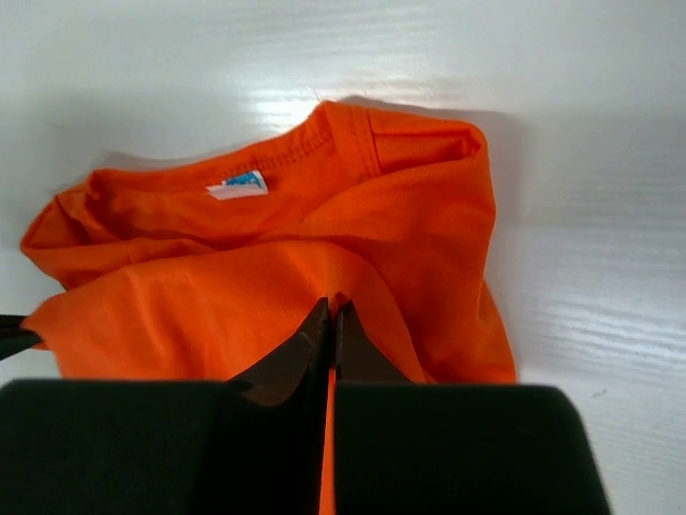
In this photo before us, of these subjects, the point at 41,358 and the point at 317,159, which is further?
the point at 41,358

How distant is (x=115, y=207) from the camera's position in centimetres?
22.0

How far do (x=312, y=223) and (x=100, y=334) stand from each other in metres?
0.126

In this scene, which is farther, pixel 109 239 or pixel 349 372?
pixel 109 239

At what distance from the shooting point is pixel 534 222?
161 mm

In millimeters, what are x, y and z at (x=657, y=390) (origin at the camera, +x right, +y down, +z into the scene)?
(125, 55, 170)

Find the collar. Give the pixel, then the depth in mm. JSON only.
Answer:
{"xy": [312, 135], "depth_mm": 174}

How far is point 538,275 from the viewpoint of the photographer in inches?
6.61

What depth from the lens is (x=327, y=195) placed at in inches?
7.15

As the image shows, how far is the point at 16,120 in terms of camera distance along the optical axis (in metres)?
0.227

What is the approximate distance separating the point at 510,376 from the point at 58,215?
0.811ft

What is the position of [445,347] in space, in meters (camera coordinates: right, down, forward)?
(0.039, 0.039, 0.175)

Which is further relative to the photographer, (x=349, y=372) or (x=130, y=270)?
(x=130, y=270)

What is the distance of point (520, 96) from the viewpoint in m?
0.147

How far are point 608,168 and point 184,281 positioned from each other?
0.584 feet

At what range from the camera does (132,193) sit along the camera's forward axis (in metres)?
0.213

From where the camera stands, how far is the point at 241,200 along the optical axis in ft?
0.642

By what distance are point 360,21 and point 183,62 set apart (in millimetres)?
82
